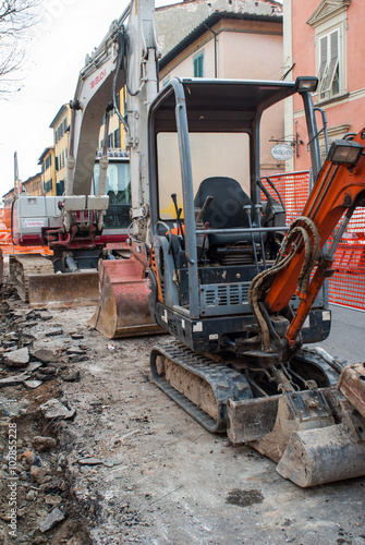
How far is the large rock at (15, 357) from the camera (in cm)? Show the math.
Endpoints: (3, 357), (29, 357)
Physical span ≈ 29.8 cm
Span in pixels = 29 - 3 = 26 px
Focal length ≈ 540 px
Distance = focal length · physical span / span in pixels = 540 · 29.8 / 26 = 618.9 cm
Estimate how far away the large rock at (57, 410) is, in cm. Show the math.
Endpoints: (39, 409), (75, 409)
Physical span ≈ 30.8 cm
Span in pixels = 75 - 39 = 36 px
Distance = focal length · physical span / span in pixels = 540 · 30.8 / 36 = 462.0 cm
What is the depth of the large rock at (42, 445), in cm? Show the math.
Endpoints: (32, 443), (56, 443)
Physical span ≈ 18.5 cm
Span in pixels = 56 - 32 = 24 px
Distance = focal length · physical span / span in pixels = 540 · 18.5 / 24 = 416.2 cm
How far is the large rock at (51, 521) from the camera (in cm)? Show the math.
Endpoints: (40, 532), (62, 510)
Physical span ≈ 17.5 cm
Span in pixels = √((62 - 40)² + (532 - 510)²) = 31 px
Distance = focal length · physical span / span in pixels = 540 · 17.5 / 31 = 304.8 cm
